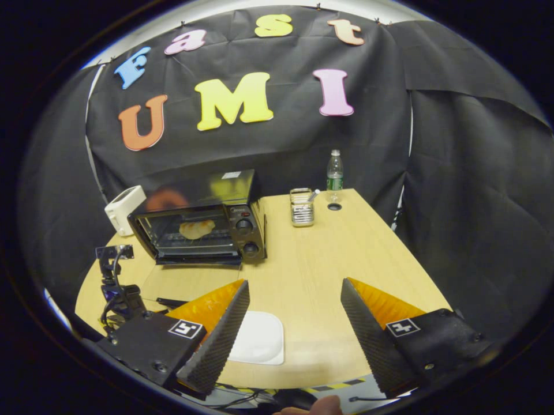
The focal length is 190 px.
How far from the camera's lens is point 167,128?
2.243ft

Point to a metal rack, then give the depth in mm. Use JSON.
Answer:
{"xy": [301, 206], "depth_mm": 570}

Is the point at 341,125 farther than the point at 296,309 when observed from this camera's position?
Yes

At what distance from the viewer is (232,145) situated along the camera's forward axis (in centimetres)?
77.6

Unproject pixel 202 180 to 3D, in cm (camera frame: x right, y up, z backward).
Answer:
(-22.1, 9.0, -51.3)

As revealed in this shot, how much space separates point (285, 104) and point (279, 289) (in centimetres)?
80.9

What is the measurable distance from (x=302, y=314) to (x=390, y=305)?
27.3 centimetres

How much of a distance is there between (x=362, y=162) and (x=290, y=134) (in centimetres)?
41.1

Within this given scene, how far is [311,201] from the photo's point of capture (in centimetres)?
55.4

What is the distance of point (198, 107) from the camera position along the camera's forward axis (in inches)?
26.44

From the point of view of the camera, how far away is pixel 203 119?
702mm

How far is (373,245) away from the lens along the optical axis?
437 millimetres

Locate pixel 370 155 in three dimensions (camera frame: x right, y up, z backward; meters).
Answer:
(0.489, 0.318, -0.852)

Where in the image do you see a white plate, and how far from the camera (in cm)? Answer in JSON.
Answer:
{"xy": [259, 344], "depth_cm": 24.1}

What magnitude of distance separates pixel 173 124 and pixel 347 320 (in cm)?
100.9

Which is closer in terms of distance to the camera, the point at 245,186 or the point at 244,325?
the point at 244,325

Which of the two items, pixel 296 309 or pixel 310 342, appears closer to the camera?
pixel 310 342

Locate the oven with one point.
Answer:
(202,225)

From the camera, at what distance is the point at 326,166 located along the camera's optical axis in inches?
33.99

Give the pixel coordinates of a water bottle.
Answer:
(334, 171)

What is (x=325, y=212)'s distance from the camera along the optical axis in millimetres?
614
